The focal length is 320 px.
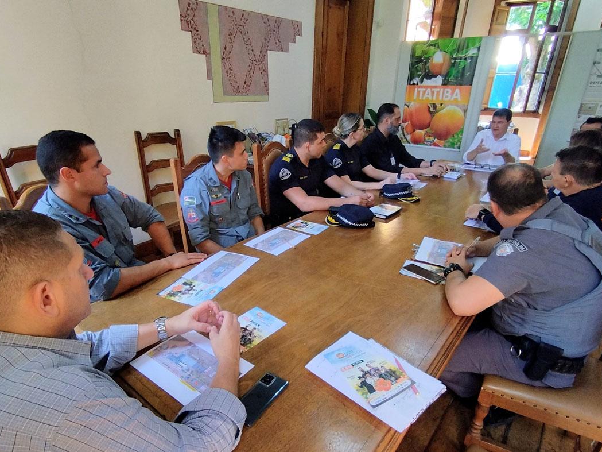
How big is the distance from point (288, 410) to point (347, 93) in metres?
4.80

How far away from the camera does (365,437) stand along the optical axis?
0.64 meters

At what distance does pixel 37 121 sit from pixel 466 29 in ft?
22.4

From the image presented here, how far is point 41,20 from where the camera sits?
202cm

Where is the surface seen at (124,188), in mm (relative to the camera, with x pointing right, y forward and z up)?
(-1446, 2622, 304)

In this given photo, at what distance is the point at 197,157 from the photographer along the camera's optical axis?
2110mm

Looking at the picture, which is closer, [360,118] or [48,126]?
[48,126]

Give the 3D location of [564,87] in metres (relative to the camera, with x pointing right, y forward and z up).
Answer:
(2.92, 3.61, 1.53)

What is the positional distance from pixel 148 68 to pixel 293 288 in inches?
92.9

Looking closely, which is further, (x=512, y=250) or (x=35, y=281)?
(x=512, y=250)

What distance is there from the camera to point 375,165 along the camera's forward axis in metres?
3.16

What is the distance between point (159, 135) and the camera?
269 centimetres

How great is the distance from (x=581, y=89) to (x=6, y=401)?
4937 millimetres

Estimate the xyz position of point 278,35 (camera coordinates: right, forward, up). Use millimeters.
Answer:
(-243, 3383, 1996)

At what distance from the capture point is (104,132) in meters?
2.43

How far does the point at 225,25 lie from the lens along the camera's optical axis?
2.89 m

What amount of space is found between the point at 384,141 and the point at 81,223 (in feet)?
8.55

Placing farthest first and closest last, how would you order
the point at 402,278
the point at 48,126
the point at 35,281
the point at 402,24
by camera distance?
the point at 402,24 > the point at 48,126 > the point at 402,278 > the point at 35,281

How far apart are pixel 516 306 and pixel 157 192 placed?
8.74 ft

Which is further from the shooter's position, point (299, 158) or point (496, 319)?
point (299, 158)

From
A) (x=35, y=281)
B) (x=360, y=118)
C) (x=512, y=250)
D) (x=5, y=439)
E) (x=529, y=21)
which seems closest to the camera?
(x=5, y=439)

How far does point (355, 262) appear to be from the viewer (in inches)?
52.0

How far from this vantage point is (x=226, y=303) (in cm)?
105
